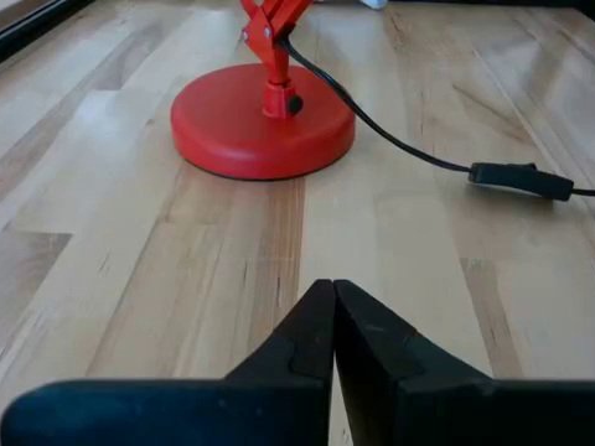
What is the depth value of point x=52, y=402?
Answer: It's about 3.3 cm away.
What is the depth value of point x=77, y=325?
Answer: It's about 20.1 cm away.
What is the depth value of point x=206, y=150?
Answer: It's about 28.4 cm away.
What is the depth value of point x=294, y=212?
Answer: It's about 26.5 cm away.
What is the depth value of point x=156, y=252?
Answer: It's about 23.7 cm away.
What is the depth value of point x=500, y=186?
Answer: It's about 26.6 cm away.
